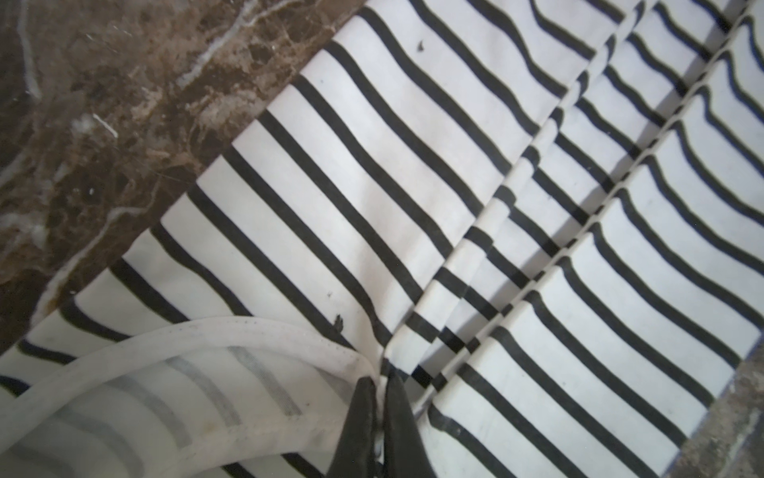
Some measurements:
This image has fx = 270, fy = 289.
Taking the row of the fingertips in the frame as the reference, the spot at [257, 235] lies above it.
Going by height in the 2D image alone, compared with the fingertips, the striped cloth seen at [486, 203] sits higher.
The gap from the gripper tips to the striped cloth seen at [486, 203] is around 7.5 cm.
